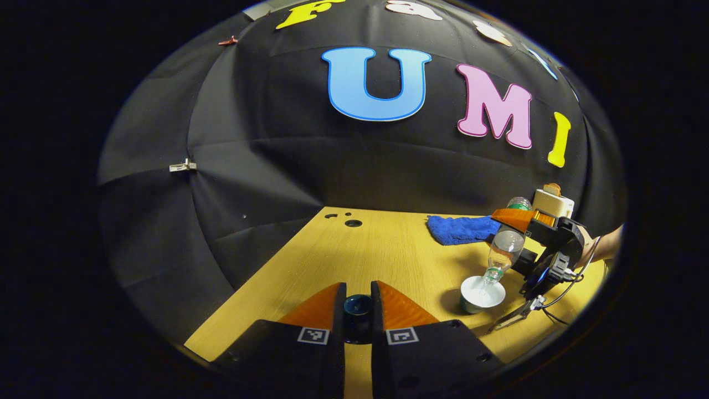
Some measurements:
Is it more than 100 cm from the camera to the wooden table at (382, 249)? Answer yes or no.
No
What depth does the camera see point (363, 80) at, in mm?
Estimated at 401 mm.
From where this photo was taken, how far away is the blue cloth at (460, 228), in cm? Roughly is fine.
46 cm or so.
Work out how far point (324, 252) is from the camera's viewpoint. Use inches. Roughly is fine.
Estimated at 16 in.
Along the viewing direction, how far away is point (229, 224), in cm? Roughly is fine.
The camera is 51 cm from point (229, 224).
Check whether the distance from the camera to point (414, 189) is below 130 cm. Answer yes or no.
Yes
